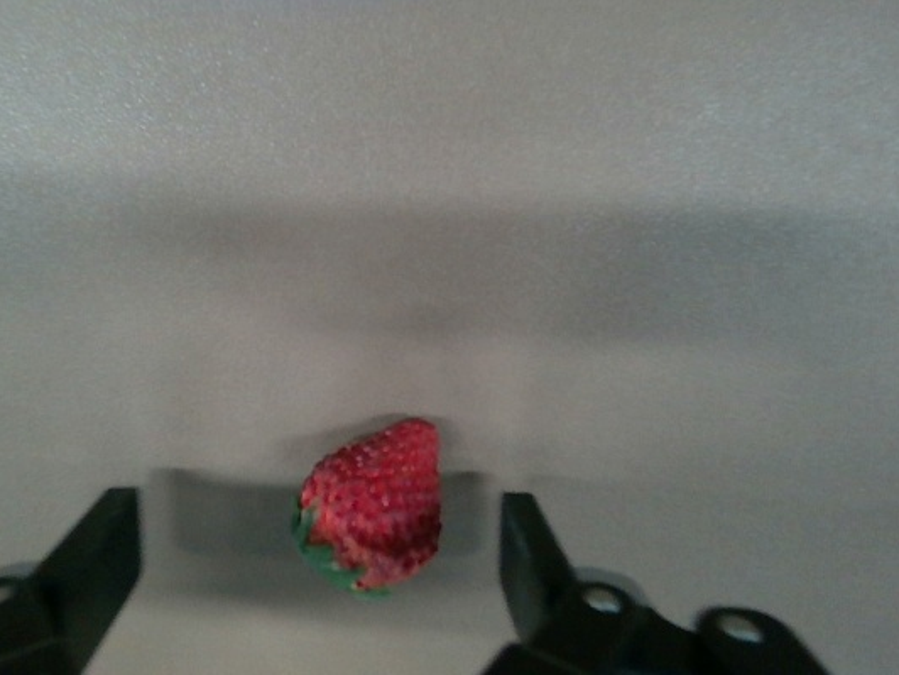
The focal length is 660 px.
Can you estimate how wide the strawberry @ (370,504) actually is? 3.0 centimeters.
